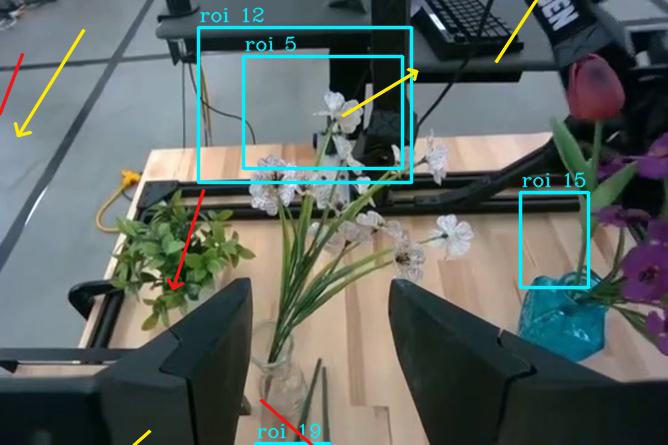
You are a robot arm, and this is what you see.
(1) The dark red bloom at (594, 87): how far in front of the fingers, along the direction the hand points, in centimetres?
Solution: 26.3 cm
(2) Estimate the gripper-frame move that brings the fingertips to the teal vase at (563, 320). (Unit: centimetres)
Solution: 28.5 cm to the right, 18.4 cm down, 26.8 cm forward
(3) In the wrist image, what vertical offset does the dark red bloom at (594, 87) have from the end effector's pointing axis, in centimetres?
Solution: 5.1 cm up
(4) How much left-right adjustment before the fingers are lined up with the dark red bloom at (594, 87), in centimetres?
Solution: 25.3 cm to the right
